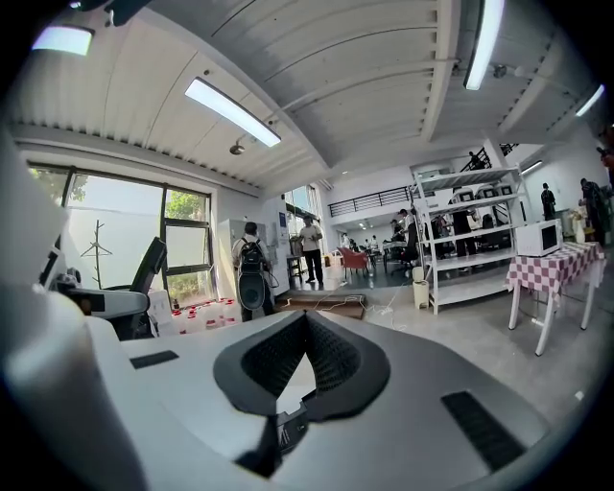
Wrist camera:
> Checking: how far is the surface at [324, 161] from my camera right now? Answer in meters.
about 2.437 meters
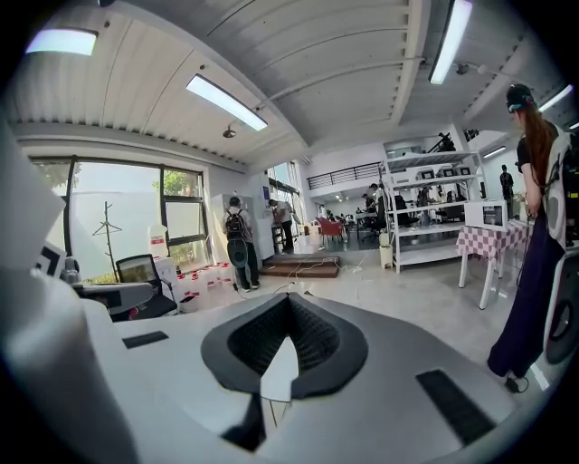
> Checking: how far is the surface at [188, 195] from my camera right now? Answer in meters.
about 2.539 meters
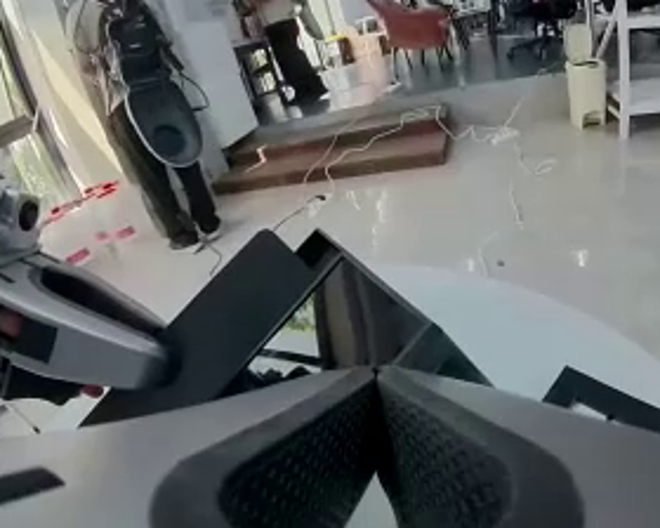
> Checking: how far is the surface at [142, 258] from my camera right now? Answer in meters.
about 2.184 meters
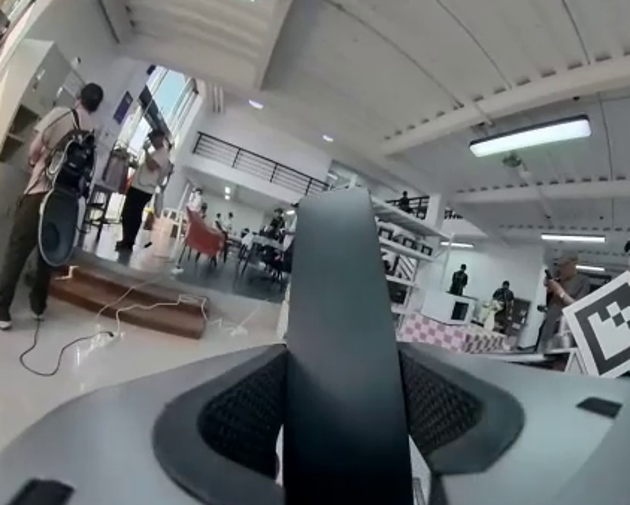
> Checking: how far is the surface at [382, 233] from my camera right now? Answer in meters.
about 2.826 meters
